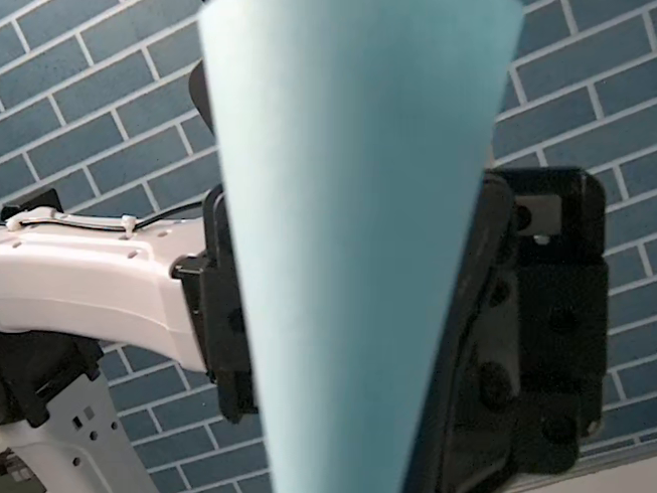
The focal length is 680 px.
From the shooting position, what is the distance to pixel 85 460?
0.453m

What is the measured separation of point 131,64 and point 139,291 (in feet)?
1.308

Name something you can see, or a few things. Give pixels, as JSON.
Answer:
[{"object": "paper", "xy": [344, 247]}]

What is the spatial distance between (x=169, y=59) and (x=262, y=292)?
63.2 centimetres

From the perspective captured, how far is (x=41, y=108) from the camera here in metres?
0.701

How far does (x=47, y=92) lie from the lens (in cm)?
69.4

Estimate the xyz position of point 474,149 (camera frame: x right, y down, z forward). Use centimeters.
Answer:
(1.7, -1.1, 8.1)

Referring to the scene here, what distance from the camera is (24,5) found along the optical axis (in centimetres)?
66.4

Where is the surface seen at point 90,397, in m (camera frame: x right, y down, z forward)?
(-0.160, 0.093, 0.458)

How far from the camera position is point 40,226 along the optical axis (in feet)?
1.300

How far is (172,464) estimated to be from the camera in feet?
2.780

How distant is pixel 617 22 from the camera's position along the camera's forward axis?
610 millimetres

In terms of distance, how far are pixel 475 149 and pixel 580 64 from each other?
0.605 metres

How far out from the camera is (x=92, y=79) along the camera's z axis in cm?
68.4
